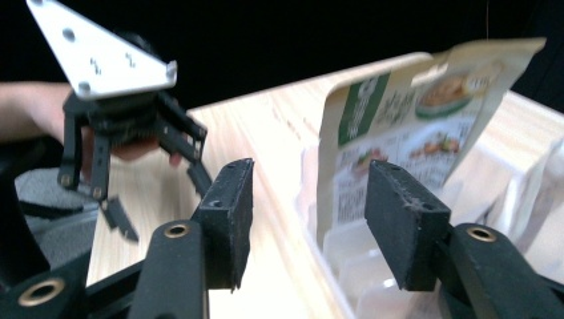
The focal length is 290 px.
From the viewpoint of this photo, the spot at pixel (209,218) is 70 mm away.
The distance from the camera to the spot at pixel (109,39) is 192 mm.
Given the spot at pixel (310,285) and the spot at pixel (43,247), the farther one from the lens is the spot at pixel (43,247).
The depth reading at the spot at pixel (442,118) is 189 mm.
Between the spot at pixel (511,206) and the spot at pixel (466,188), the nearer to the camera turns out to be the spot at pixel (511,206).
